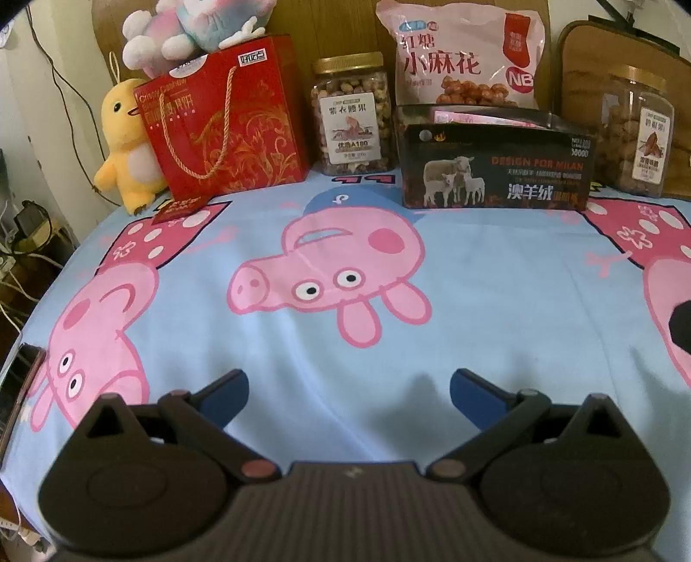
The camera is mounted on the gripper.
the point at [186, 230] depth estimate (meters) ... 0.331
viewer distance to the pig-print sheet at pixel [497, 277] (meters) ... 0.211
viewer distance to the point at [508, 316] (meters) ... 0.186
the point at [80, 285] observed depth (meters) ... 0.298
estimated depth of the point at [208, 209] (meters) ... 0.365
which nearer the point at [453, 32] or the point at [401, 132] ... point at [401, 132]
